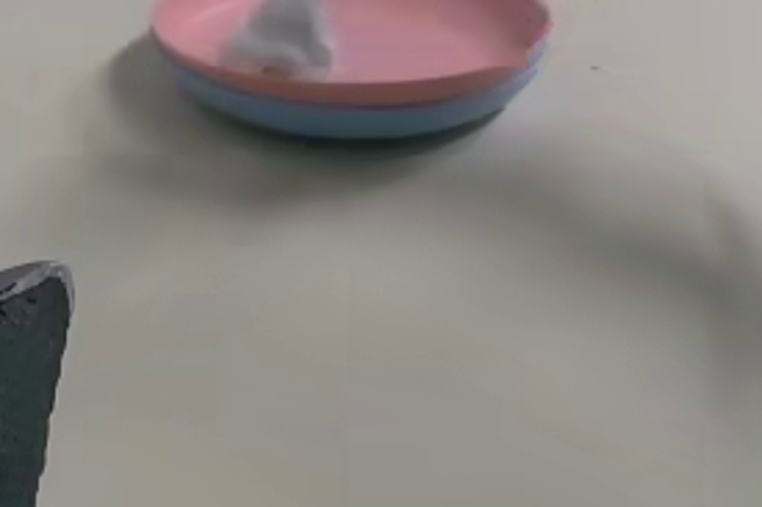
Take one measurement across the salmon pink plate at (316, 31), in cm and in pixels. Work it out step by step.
Real span ≈ 18.8 cm
Opposite edges: (153, 31), (547, 31)
Span in pixels = 547 - 153 = 394 px
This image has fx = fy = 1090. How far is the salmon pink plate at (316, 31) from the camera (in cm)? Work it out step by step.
Depth = focal length · real span / span in pixels = 1090 · 18.8 / 394 = 52.0 cm
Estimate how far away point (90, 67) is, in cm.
54.2
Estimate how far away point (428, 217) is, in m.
0.423
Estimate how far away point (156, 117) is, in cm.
49.3
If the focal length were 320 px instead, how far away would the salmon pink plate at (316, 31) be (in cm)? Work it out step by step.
Depth = focal length · real span / span in pixels = 320 · 18.8 / 394 = 15.3 cm
